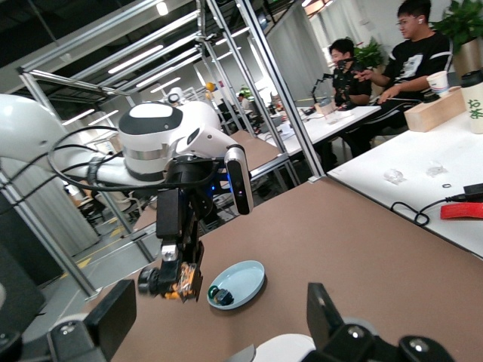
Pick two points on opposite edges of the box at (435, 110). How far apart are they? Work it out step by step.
Actual size ≈ 9.8 cm
Opposite edges: (431, 103), (442, 123)
Apparent size = √((442 - 431)² + (123 - 103)²) = 23 px
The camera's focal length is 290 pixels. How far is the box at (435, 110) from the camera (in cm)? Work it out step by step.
Distance from the camera = focal length × actual size / apparent size = 290 × 9.8 / 23 = 123.6 cm
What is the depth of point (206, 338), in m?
0.727
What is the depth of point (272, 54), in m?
1.175
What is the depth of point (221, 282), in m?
0.908
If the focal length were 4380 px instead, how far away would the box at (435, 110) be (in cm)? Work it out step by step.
Distance from the camera = focal length × actual size / apparent size = 4380 × 9.8 / 23 = 1866.3 cm
